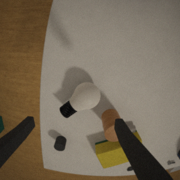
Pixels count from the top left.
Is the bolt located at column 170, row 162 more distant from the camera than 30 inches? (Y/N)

N

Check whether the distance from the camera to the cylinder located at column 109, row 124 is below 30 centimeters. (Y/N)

Y

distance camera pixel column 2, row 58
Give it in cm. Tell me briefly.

From the lens, pixel column 2, row 58 is about 103.0 centimeters away.

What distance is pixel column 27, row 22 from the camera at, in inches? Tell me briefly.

From the lens, pixel column 27, row 22 is about 36.6 inches away.

